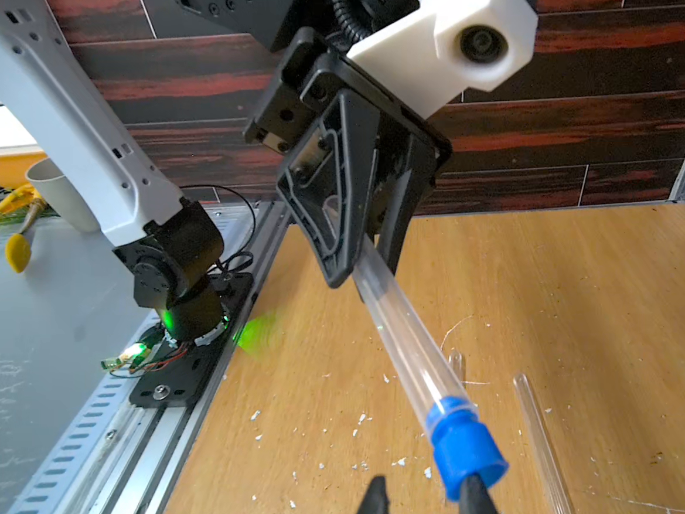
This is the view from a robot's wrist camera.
Prompt: I'd like the distance from the camera to the point at [19, 418].
Response: 19.3 in.

Prompt: How far from the camera would you say the blue stopper at [465, 450] is?
Response: 3.6 in.

Prompt: Depth reading at the point at [518, 111]?
Response: 24.4 in.

Prompt: dist the blue stopper at [465, 450] to the point at [135, 168]?
Response: 16.3 in.

Prompt: Ranking the point at [525, 185] and the point at [135, 168] by distance from the camera, which comes out farther?
Response: The point at [525, 185].

Prompt: Is the point at [19, 257] less than 13 in away from where the picture was taken?
Response: No.

Prompt: What depth does the camera see the point at [240, 439] at?
Response: 16.0 in.

